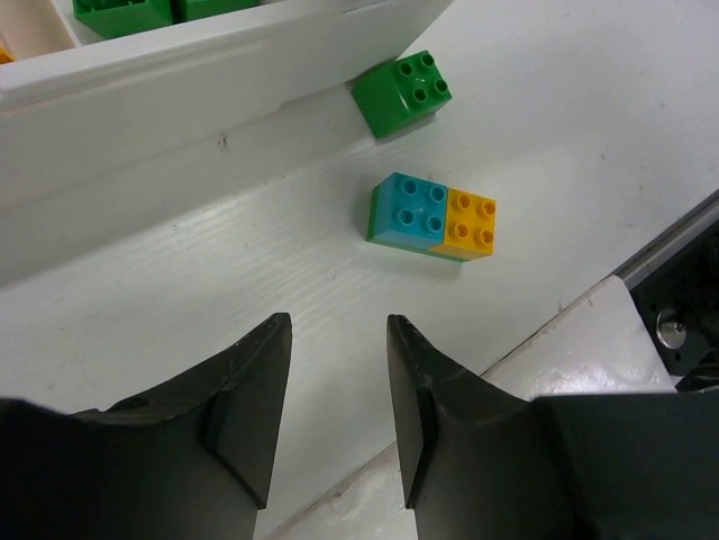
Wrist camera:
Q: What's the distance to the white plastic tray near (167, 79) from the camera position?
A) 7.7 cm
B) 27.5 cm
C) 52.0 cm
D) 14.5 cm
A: D
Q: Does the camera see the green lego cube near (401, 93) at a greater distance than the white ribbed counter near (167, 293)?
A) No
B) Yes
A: B
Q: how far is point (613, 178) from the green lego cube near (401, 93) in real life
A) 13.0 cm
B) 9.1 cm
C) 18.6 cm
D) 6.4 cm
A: C
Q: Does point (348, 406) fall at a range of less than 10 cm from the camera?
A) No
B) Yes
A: A
